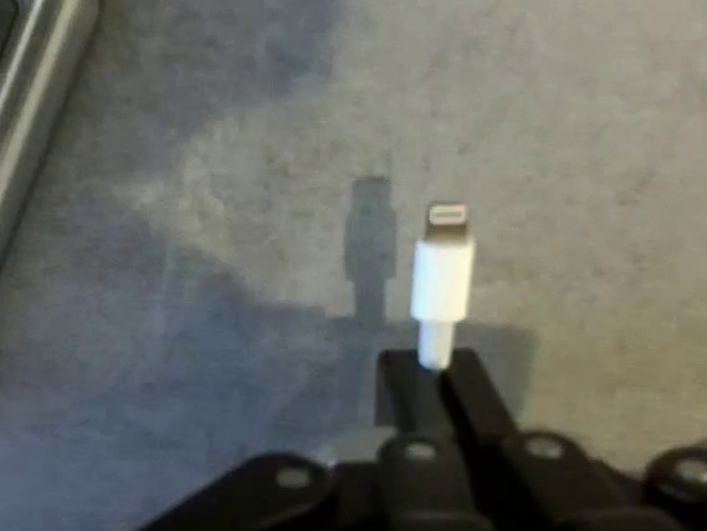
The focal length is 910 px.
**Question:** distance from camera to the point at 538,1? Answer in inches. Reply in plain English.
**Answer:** Approximately 6.3 inches.

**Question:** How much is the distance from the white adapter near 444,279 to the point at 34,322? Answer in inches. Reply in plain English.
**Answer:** Roughly 3.3 inches in a straight line.

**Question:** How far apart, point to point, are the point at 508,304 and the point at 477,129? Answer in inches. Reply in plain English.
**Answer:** About 1.4 inches apart.

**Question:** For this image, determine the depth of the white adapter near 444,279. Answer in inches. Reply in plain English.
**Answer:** About 6.0 inches.

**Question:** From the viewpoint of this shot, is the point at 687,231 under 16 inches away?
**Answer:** yes

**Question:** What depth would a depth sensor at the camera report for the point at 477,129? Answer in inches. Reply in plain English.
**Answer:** Maybe 6.6 inches.

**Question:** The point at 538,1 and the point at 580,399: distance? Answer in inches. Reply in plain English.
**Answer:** roughly 3.2 inches

